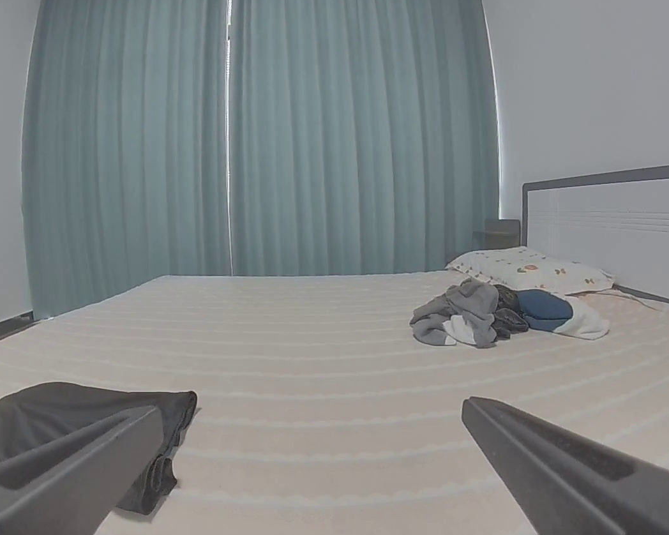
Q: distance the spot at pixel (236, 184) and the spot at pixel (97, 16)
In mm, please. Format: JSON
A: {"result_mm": 1701}
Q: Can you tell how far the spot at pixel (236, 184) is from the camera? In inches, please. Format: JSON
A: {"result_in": 73.1}
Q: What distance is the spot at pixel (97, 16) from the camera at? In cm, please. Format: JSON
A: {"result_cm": 161.4}
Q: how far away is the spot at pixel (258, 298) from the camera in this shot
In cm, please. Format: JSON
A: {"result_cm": 121.3}
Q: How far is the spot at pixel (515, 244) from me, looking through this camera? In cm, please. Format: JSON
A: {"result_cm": 175.3}
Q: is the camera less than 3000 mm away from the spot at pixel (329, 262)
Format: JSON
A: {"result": true}
